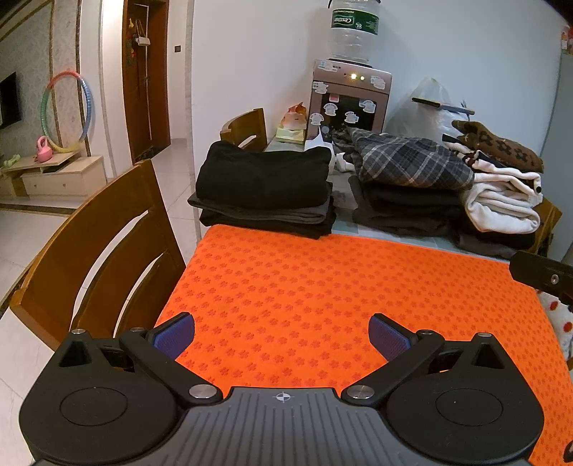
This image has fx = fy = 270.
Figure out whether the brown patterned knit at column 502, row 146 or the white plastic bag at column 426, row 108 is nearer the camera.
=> brown patterned knit
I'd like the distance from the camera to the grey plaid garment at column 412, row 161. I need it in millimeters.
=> 465
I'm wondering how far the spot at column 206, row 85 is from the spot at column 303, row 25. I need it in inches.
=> 20.0
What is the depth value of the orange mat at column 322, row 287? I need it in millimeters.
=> 428
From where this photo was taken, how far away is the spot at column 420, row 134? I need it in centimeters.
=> 77.8
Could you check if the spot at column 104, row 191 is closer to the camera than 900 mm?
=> yes
